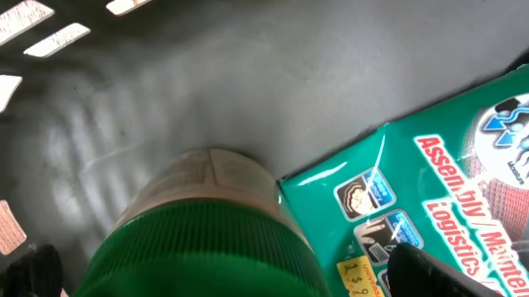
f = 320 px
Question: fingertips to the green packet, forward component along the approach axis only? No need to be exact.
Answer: 1 inch

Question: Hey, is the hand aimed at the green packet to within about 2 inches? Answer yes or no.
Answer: No

